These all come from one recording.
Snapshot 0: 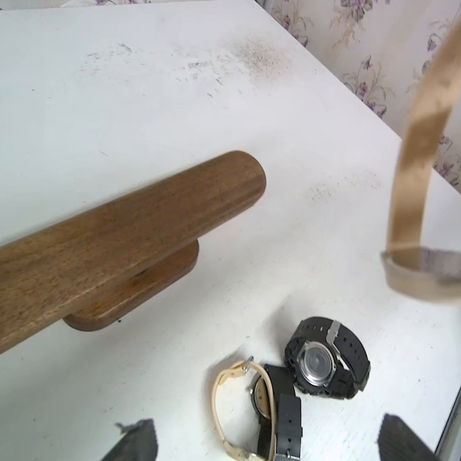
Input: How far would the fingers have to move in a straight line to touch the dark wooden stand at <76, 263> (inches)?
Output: 6.2 in
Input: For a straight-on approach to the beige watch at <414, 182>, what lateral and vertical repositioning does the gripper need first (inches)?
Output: Right 1.8 in, up 2.6 in
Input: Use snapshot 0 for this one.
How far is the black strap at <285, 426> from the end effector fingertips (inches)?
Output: 6.0 in
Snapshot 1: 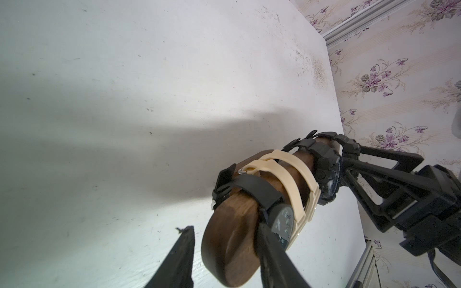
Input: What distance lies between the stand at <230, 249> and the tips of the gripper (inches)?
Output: 0.3 in
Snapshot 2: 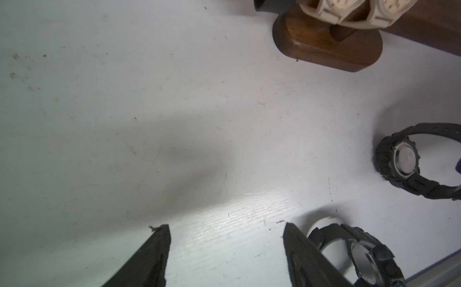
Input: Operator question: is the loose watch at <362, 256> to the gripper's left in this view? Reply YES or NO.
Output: NO
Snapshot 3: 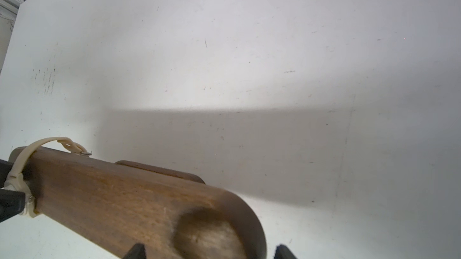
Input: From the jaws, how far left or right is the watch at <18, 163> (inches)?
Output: Left 6.1 in
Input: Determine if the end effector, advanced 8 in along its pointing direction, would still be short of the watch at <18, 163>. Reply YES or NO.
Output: NO
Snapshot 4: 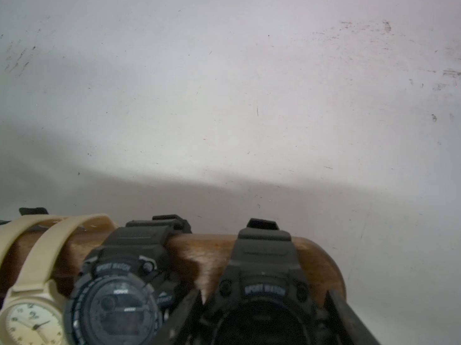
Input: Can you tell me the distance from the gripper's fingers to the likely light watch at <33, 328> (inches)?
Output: 4.3 in
